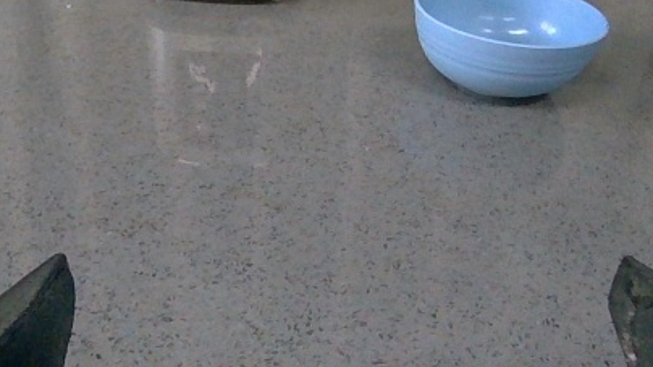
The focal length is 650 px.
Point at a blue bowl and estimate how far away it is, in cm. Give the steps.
Position in the image: (493, 54)
Edge pixels: (417, 29), (598, 47)
Size in pixels = sqrt((598 - 417)**2 + (47 - 29)**2) = 182 px
True size ~ 11.5 cm
Depth = focal length * true size / size in pixels = 650 * 11.5 / 182 = 41.1 cm
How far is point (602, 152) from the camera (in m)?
0.40
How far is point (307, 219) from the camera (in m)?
0.34
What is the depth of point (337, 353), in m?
0.27
